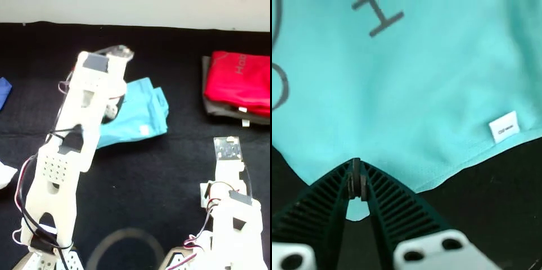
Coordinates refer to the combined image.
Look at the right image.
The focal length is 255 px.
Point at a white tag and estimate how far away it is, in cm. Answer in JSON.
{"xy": [503, 127], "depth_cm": 15.4}
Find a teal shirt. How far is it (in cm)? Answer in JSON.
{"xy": [393, 84], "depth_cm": 14.4}
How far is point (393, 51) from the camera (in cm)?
13.8
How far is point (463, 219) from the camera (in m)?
0.186
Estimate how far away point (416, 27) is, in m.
0.133
